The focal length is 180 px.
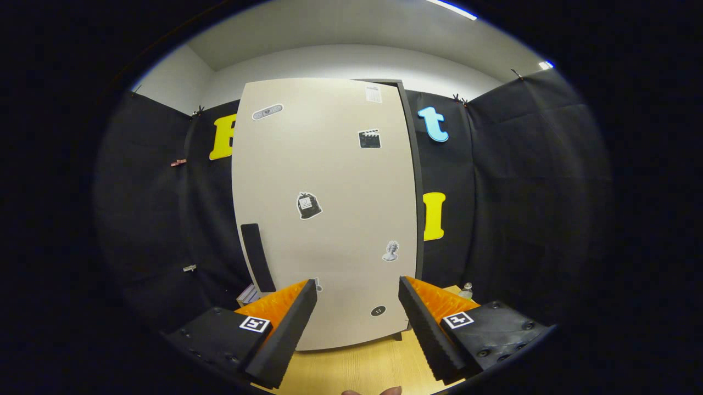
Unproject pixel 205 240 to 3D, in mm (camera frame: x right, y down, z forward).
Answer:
(-804, 216, 693)

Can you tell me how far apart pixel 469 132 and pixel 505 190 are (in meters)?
0.451

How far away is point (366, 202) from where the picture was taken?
1.016ft

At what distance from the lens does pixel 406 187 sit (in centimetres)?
33.1

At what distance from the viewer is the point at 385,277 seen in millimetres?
333

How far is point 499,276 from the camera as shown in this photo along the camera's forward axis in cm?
68.5

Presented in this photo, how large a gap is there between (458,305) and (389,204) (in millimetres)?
254

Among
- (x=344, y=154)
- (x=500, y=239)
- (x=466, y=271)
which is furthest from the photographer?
(x=466, y=271)

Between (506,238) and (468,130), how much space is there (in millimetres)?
741

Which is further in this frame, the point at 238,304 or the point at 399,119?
the point at 238,304

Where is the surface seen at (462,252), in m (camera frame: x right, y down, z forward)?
(0.643, 0.327, 0.915)

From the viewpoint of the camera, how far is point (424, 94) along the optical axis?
0.821 meters

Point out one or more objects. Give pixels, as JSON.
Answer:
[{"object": "tall beige shoe cabinet", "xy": [324, 214]}, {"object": "dark vertical handle", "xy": [257, 257]}, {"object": "small clear bottle", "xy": [467, 290]}]

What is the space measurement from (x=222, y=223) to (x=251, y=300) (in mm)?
513

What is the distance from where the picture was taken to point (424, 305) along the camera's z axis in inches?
3.61

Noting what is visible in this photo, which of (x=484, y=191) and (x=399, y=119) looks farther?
(x=484, y=191)

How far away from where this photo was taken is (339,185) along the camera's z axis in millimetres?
292

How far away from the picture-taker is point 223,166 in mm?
720
